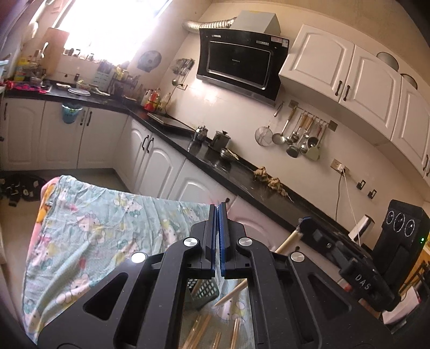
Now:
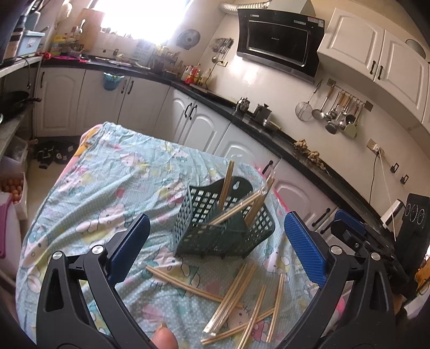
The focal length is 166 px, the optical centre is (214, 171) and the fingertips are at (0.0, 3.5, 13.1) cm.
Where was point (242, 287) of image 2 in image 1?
[198, 335]
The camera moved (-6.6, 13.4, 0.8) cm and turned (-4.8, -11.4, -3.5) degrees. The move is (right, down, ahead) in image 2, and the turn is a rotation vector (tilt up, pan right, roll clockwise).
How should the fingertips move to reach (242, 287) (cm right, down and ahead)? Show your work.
Match in image 1: (198, 335)
Lens distortion: too large to triangulate
Estimated depth ≈ 26.9 cm
Right of the camera ≈ 5.5 cm
Down from the camera ≈ 23.2 cm
Offset = (right, down, depth) - fingertips = (5.5, 23.2, 26.9) - (0.0, 3.5, 13.1) = (5.5, 19.7, 13.8) cm
Would the fingertips close on that exact spot? no
